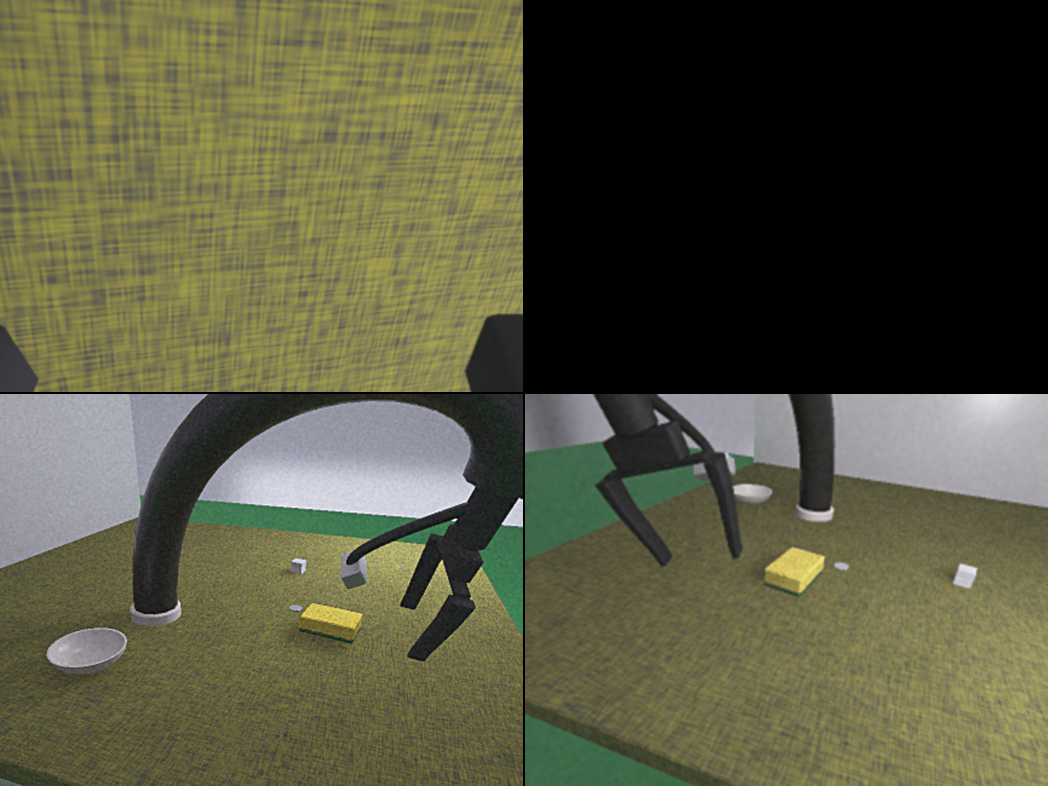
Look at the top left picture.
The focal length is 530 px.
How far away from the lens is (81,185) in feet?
0.521

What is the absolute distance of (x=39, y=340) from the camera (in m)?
0.182

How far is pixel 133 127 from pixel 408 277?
0.123 meters

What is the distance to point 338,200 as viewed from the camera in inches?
7.21

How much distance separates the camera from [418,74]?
166 millimetres

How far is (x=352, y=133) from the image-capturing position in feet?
0.562

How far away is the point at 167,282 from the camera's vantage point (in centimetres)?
18.3

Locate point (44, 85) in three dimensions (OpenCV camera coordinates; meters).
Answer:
(-0.057, -0.029, 0.143)

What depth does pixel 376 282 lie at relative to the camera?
0.207m

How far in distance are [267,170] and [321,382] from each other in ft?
0.355

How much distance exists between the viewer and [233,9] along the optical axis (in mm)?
144

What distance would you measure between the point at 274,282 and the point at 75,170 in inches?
3.13

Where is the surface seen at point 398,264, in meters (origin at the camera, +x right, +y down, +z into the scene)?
(0.054, 0.027, 0.205)

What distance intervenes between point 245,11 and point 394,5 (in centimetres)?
4.4

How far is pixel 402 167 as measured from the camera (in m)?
0.183

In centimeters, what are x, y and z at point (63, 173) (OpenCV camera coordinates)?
(-5.6, -0.6, 15.6)
